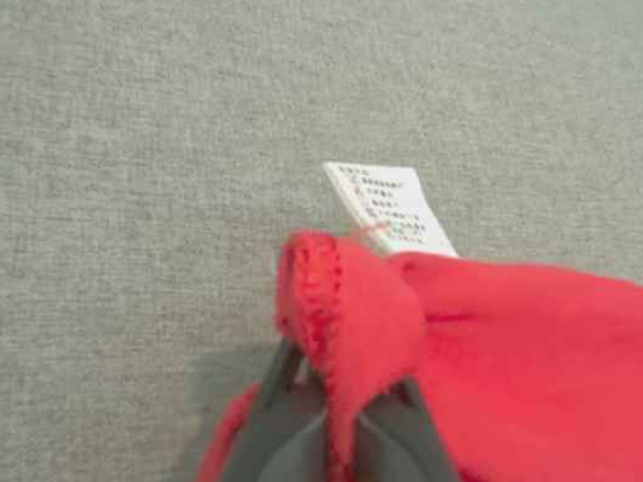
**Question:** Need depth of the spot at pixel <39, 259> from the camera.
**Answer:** Roughly 13.2 cm from the viewpoint.

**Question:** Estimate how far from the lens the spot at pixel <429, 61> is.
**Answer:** 21.2 cm or so.

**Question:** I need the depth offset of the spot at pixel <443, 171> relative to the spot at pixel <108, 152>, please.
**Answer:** It's 3.7 cm deeper.

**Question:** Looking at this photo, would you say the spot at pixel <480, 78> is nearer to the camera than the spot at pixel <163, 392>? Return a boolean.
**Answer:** False

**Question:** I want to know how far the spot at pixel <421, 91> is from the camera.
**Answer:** Its depth is about 20.2 cm.

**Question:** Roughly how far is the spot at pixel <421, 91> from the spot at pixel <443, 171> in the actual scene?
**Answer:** About 3.2 cm, straight-line.

